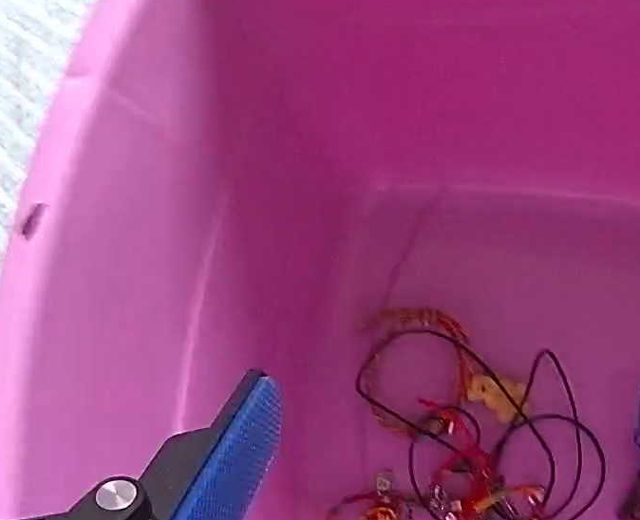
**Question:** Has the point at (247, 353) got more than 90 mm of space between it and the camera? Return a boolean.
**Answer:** True

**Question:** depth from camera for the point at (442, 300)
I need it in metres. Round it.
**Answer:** 0.27 m, roughly.

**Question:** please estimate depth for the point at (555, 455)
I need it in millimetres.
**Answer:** Roughly 241 mm.

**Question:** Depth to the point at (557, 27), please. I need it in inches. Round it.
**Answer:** Maybe 6 in.

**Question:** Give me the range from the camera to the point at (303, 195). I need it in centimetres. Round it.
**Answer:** Around 23 cm.

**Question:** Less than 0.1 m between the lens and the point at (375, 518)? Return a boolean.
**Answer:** False

